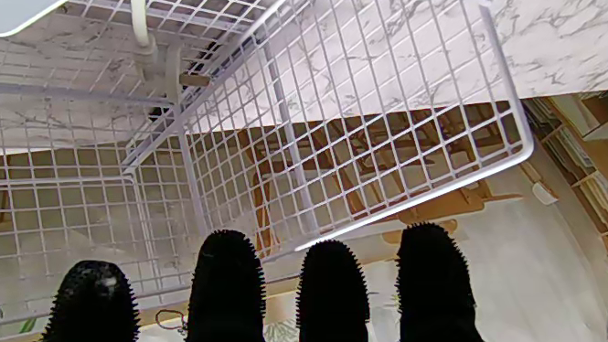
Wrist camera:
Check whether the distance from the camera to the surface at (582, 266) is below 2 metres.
Yes.
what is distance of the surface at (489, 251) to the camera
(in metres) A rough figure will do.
0.83 metres.
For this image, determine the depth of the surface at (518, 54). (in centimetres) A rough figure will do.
52 centimetres.
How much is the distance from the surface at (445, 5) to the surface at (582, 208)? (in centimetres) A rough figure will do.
73 centimetres.
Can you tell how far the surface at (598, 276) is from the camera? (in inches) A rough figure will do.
34 inches.
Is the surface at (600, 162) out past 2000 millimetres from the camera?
No.
